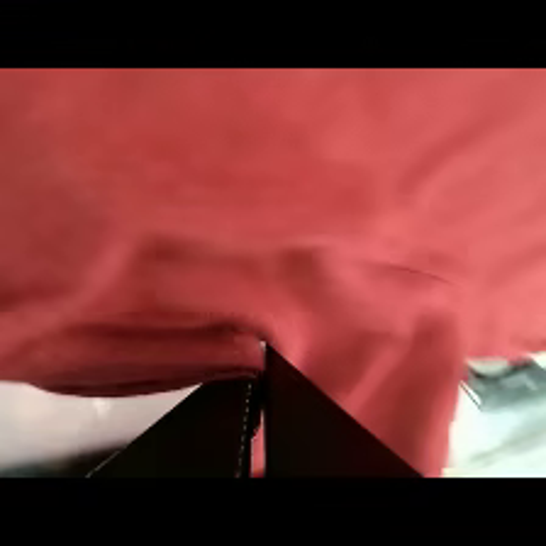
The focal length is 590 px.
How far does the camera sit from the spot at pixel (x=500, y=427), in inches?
15 in
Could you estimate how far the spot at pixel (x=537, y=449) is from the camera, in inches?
18 in
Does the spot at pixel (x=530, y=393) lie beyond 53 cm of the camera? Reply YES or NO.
NO
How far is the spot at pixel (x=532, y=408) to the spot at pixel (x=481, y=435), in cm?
4 cm
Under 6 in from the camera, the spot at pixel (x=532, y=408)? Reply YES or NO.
NO
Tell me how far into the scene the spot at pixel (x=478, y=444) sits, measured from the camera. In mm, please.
384 mm
